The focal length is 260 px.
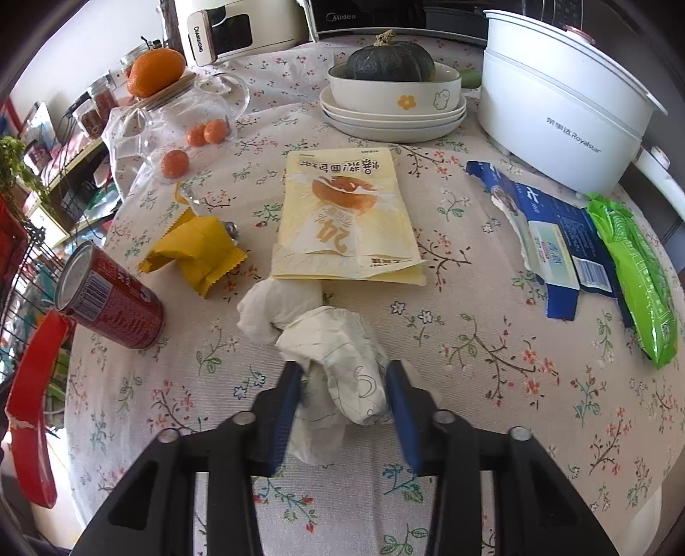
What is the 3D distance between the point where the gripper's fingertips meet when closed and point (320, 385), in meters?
0.021

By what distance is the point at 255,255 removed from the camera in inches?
7.54

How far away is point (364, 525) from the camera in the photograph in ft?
0.339

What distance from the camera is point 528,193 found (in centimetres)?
19.7

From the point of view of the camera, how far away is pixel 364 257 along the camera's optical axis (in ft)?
0.523

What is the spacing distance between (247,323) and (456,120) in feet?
0.911

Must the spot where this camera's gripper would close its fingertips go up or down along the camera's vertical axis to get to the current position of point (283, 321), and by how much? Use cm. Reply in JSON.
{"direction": "up", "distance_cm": 2.5}

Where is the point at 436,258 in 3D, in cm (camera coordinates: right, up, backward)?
(6.4, 3.0, -17.5)

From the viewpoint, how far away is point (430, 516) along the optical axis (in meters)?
0.102

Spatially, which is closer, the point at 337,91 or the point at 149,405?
the point at 149,405

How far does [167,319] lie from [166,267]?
0.055m

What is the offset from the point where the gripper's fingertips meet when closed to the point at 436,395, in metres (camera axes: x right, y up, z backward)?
(0.050, -0.016, -0.004)

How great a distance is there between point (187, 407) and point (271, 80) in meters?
0.465

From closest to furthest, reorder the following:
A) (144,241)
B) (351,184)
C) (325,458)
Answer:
(325,458) < (351,184) < (144,241)

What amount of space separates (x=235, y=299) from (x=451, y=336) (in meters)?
0.146

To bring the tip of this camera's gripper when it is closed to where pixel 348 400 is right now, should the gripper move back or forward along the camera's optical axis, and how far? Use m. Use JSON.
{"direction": "back", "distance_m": 0.026}

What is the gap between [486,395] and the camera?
130 millimetres

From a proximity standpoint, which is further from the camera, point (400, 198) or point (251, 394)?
point (400, 198)

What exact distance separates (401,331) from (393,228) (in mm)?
70

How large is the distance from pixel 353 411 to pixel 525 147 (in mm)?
296

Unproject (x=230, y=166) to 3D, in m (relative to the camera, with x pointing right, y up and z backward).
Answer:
(-0.133, 0.159, -0.260)

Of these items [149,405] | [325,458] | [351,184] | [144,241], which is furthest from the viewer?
[144,241]

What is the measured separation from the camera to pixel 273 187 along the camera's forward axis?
23.0 cm

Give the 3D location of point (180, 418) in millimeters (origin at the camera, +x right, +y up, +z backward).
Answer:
(-109, -78, -138)

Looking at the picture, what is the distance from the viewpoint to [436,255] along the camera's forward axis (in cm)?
17.6

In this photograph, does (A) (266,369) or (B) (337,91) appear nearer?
(A) (266,369)

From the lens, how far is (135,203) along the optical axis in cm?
26.3
